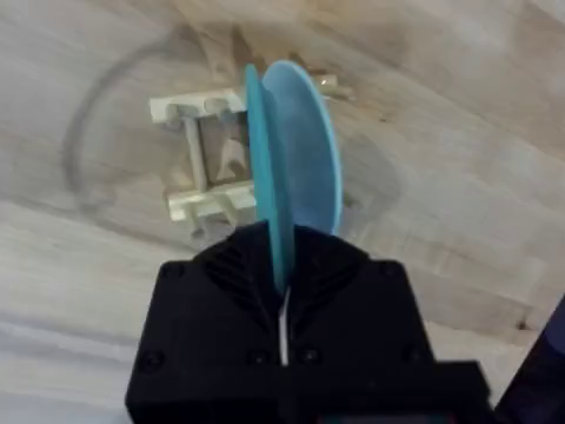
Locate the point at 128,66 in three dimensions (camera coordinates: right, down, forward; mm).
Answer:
(-98, -93, 271)

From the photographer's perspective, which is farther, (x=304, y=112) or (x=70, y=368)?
(x=70, y=368)

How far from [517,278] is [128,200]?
1.196ft

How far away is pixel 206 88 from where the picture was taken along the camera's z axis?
0.945ft

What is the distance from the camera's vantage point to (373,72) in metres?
0.315

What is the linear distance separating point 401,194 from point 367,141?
0.057 meters

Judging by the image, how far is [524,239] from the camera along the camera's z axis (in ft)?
1.338

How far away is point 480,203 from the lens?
1.249 feet

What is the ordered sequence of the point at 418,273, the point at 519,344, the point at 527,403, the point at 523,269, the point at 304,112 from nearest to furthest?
1. the point at 304,112
2. the point at 418,273
3. the point at 523,269
4. the point at 519,344
5. the point at 527,403

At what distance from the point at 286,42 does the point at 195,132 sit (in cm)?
8.7

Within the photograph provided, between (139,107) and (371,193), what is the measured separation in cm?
18.6

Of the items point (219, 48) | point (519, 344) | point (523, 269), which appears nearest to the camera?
point (219, 48)

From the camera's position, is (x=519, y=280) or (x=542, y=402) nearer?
(x=519, y=280)

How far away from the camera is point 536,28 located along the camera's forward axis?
0.339 metres

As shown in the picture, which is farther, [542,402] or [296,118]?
[542,402]

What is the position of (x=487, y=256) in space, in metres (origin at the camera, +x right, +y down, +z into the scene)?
(0.191, 0.041, 0.403)

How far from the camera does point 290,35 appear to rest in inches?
11.47

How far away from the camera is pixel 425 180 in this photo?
1.173 ft

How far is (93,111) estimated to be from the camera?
27.4cm

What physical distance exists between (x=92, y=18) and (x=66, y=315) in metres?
0.205

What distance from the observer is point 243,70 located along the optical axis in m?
0.290

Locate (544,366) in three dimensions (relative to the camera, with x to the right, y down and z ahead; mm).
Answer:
(1121, 664, 1863)

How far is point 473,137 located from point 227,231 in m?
0.216
